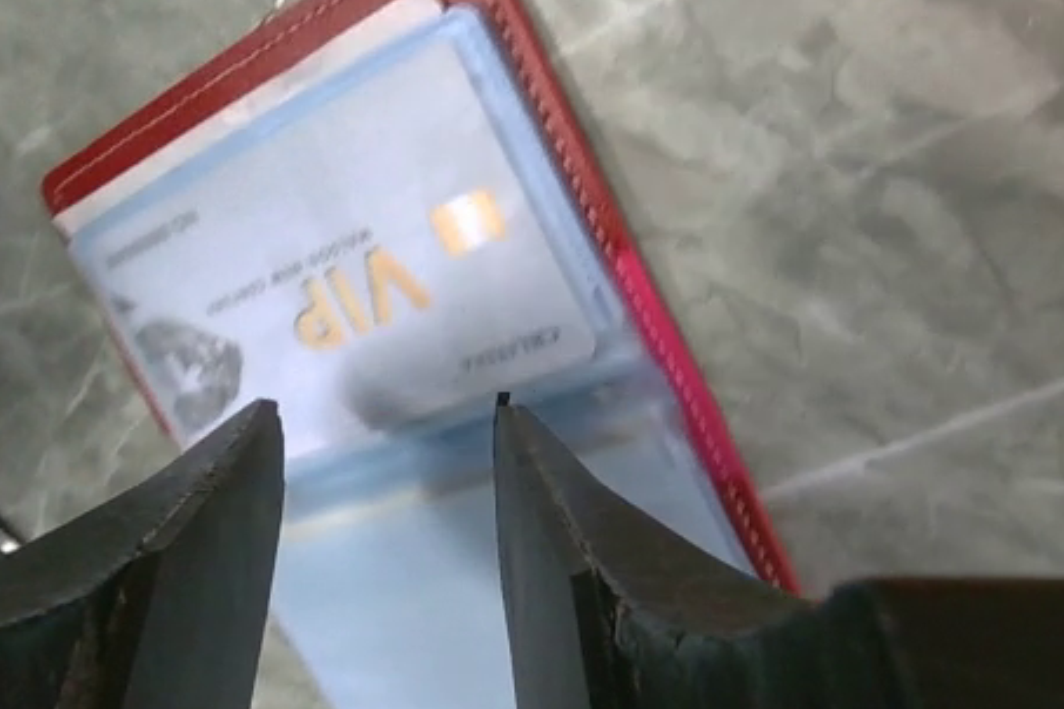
### Quick check: width of the white VIP credit card at (346, 264)? Roughly is fine.
The white VIP credit card at (346, 264): about 2in.

